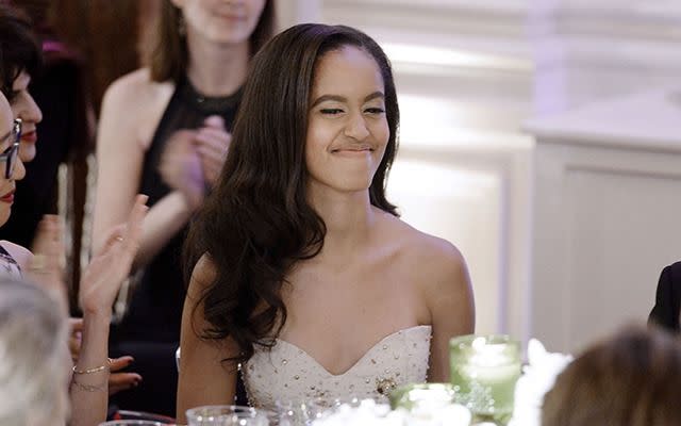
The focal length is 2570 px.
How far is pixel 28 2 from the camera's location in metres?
9.81

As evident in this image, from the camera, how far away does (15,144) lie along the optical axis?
4.73 meters

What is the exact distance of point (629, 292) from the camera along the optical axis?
7.84 m

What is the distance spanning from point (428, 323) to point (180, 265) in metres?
1.24

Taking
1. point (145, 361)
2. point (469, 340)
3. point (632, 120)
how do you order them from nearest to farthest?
point (469, 340), point (145, 361), point (632, 120)

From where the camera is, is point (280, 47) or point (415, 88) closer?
point (280, 47)

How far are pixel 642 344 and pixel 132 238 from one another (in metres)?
2.02

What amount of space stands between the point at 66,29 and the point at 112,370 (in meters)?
4.89

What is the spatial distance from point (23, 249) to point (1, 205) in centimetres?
33

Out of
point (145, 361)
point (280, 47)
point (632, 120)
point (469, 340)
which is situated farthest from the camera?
point (632, 120)

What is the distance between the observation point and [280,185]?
16.8ft

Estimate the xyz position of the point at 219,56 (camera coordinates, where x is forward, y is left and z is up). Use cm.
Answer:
(679, 32, 41)

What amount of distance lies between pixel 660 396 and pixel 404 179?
6124 millimetres

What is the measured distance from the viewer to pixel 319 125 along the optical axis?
5010mm

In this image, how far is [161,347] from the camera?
6.25 m

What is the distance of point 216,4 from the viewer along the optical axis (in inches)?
263

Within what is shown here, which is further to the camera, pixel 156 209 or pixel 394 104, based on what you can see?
pixel 156 209

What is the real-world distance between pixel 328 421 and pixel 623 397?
1.39 meters

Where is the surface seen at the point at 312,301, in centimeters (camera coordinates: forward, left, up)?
(517, 6, -18)

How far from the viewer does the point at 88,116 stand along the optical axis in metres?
7.37

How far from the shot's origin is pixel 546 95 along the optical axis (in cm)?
868

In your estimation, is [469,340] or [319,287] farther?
[319,287]

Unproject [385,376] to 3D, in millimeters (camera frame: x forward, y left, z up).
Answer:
(5093, -90, -324)
